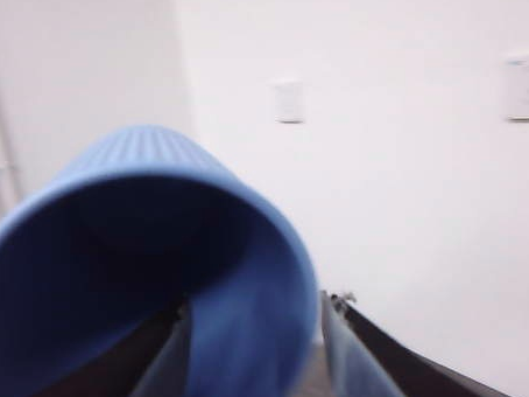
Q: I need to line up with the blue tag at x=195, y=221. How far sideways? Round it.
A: no blue tag in view
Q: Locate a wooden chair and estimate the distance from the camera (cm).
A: can't see any wooden chair
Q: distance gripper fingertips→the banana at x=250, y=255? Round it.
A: no banana in view
Q: Please report the left/right offset of the blue cup at x=135, y=278 from the gripper. Round it.
A: 5 centimeters to the left
